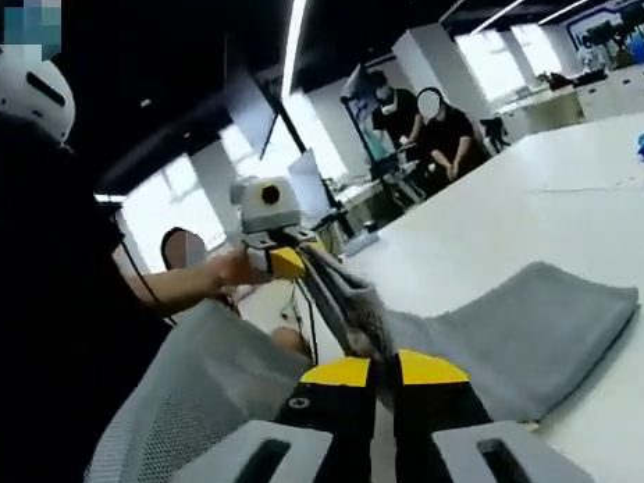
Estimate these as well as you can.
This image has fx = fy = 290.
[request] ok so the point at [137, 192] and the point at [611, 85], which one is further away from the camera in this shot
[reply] the point at [137, 192]
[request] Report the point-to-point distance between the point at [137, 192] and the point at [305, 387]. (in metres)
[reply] 5.83 m
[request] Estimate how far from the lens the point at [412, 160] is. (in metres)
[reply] 2.51 m
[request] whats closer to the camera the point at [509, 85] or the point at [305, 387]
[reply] the point at [305, 387]
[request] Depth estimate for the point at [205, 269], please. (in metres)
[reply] 0.45 m
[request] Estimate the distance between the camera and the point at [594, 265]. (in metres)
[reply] 0.24 m
